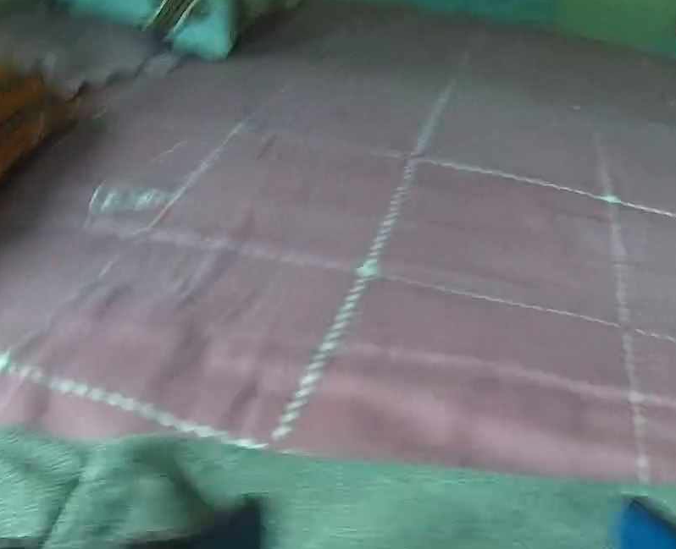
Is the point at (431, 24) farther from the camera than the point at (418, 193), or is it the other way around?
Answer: point at (431, 24)
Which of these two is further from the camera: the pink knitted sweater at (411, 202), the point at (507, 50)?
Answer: not in view
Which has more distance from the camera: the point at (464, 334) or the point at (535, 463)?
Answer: point at (464, 334)
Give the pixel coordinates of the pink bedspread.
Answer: (487, 276)
